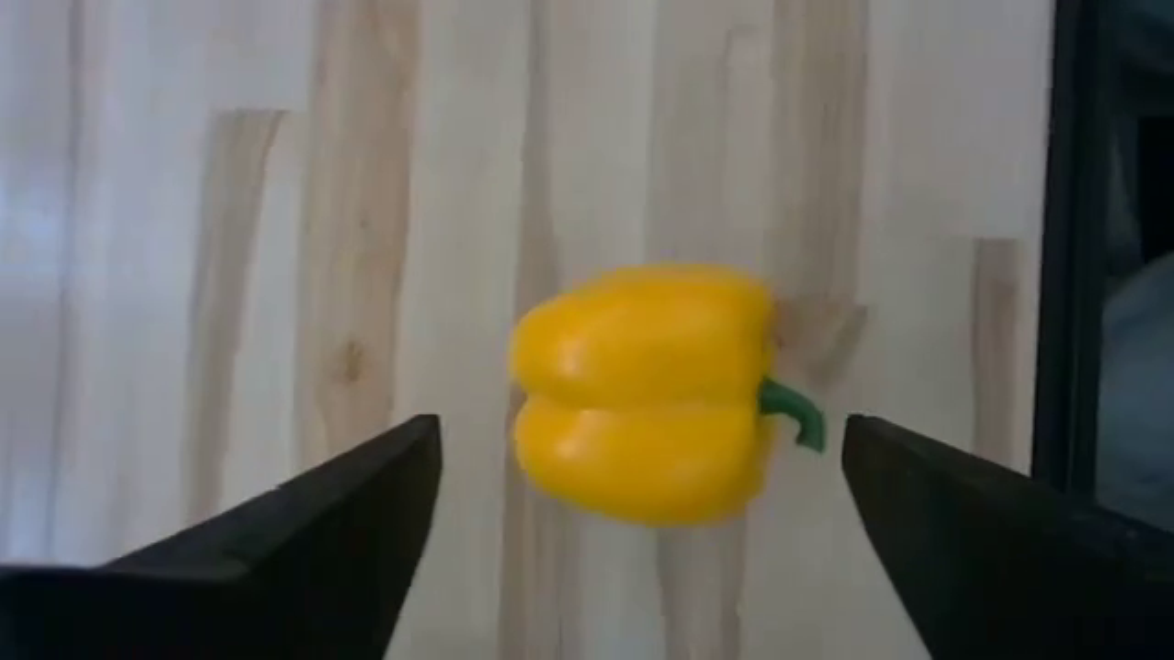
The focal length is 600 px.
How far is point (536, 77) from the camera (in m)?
0.225
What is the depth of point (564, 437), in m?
0.160
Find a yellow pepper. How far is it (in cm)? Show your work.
Position in the image: (642, 351)
Opposite edges: (518, 456), (770, 352)
Size in pixels = √((770 - 518)² + (456 - 352)²) = 273 px
Real size ≈ 7.6 cm
Depth = focal length · real size / size in pixels = 600 · 7.6 / 273 = 16.7 cm
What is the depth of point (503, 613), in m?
0.224
